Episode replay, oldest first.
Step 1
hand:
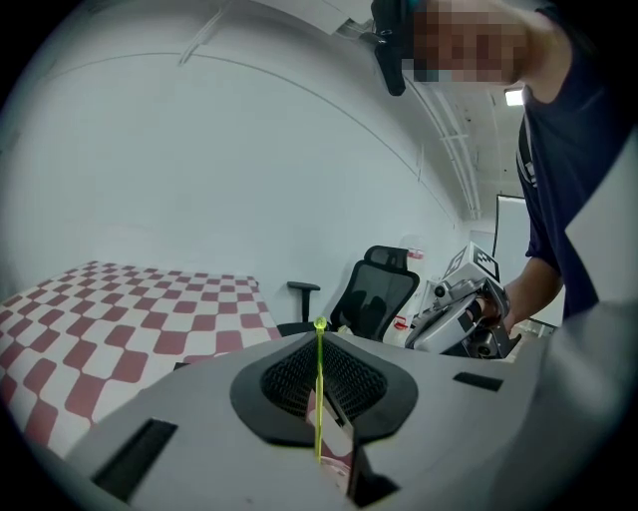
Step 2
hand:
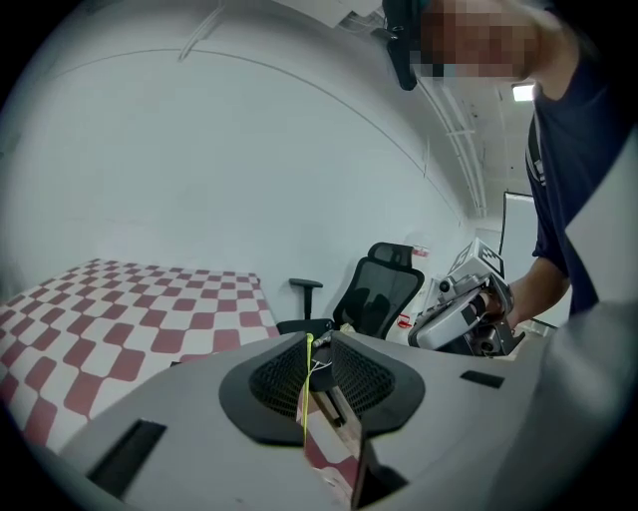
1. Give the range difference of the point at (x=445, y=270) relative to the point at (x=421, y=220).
3.1 ft
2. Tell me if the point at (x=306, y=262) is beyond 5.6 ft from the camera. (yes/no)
no
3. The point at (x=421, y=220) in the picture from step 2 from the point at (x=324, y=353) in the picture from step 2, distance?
6.1 ft
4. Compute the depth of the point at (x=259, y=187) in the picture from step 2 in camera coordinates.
2.5 ft
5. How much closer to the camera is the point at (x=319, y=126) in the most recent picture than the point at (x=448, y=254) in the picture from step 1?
6.3 ft
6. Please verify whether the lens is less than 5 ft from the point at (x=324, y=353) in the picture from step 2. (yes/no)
yes
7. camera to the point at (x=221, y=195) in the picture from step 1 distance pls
2.3 ft
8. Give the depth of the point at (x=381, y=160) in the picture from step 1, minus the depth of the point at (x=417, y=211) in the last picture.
-1.2 ft
